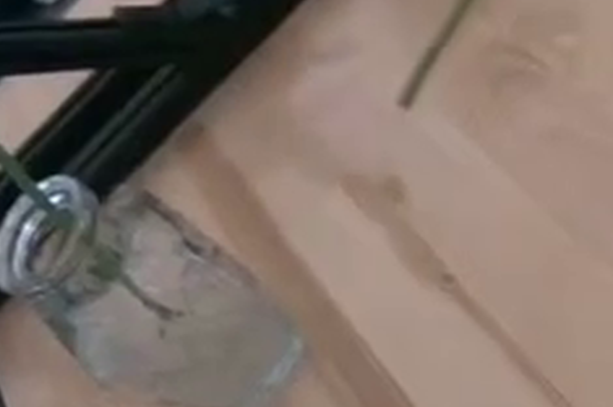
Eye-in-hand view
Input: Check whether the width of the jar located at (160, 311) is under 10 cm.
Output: yep
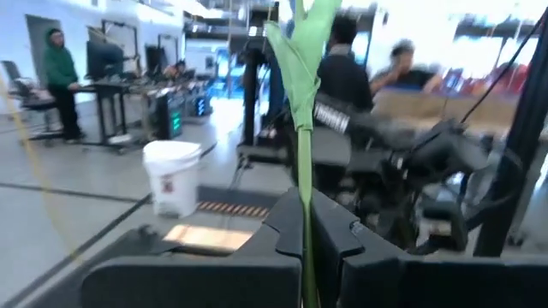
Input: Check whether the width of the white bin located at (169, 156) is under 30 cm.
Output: nope
